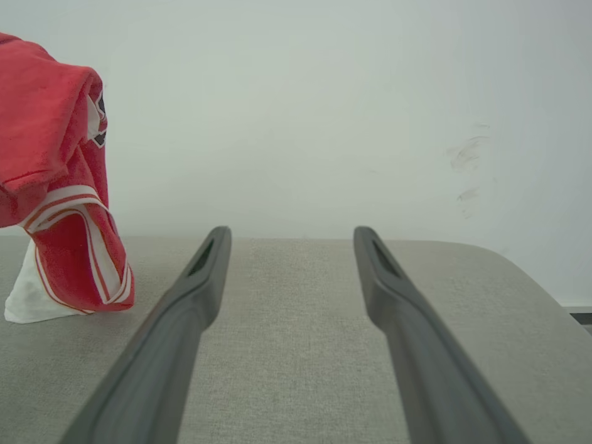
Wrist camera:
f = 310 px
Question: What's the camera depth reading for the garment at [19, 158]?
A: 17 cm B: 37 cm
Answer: A

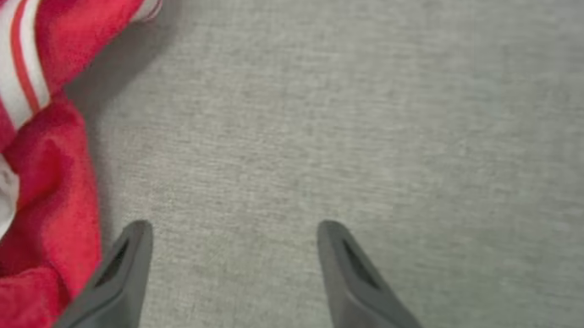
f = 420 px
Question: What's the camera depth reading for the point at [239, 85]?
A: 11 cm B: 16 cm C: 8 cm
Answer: B

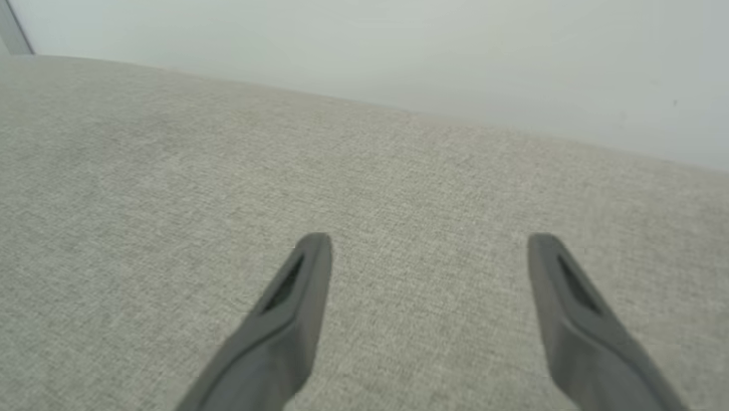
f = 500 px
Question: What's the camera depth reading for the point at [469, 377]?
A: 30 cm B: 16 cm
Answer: B

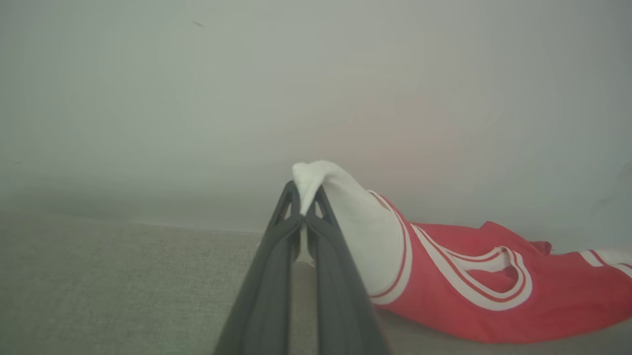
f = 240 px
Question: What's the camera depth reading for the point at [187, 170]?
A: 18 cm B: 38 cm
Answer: B

